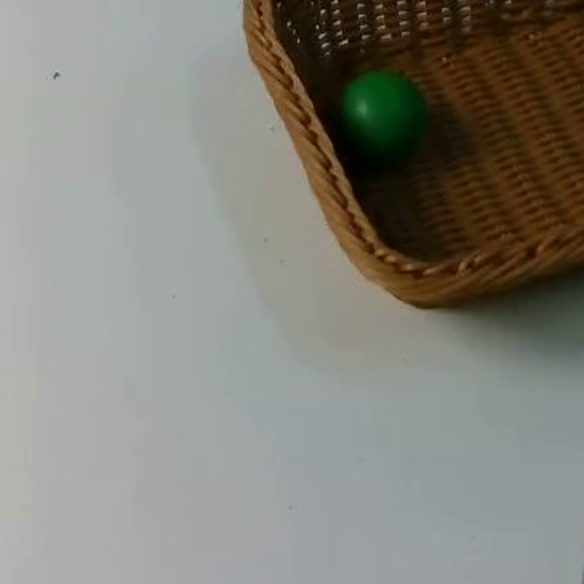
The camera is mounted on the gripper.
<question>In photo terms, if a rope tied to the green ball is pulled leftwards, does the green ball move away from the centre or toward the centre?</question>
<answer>toward the centre</answer>
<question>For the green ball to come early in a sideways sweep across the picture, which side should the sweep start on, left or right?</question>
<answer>right</answer>
